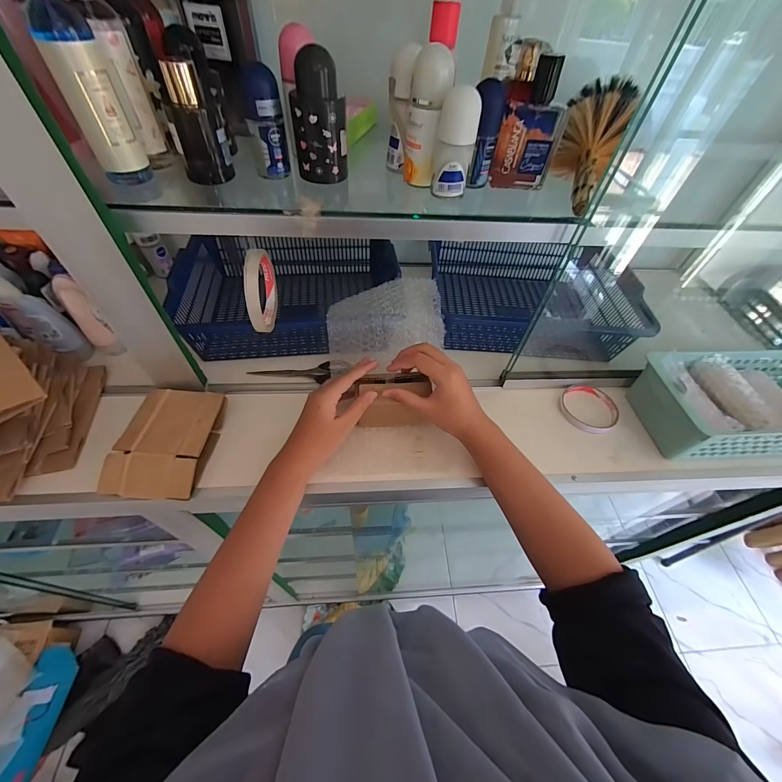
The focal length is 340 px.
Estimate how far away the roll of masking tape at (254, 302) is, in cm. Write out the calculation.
Endpoints: (256, 249), (264, 333)
Physical size ≈ 9.6 cm
Apparent size = √((264 − 256)² + (333 − 249)²) = 84 px
Depth = focal length × physical size ÷ apparent size = 340 × 9.6 ÷ 84 = 38.9 cm
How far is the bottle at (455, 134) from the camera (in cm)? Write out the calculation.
Endpoints: (465, 84), (446, 198)
Physical size ≈ 11.3 cm
Apparent size = √((465 − 446)² + (198 − 84)²) = 116 px
Depth = focal length × physical size ÷ apparent size = 340 × 11.3 ÷ 116 = 33.1 cm
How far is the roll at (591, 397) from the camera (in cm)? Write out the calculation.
Endpoints: (559, 409), (618, 409)
Physical size ≈ 9.0 cm
Apparent size = 618 − 559 = 59 px
Depth = focal length × physical size ÷ apparent size = 340 × 9.0 ÷ 59 = 51.9 cm
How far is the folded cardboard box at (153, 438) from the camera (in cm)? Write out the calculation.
Endpoints: (180, 390), (139, 499)
Physical size ≈ 14.6 cm
Apparent size = √((180 − 139)² + (499 − 390)²) = 116 px
Depth = focal length × physical size ÷ apparent size = 340 × 14.6 ÷ 116 = 42.8 cm
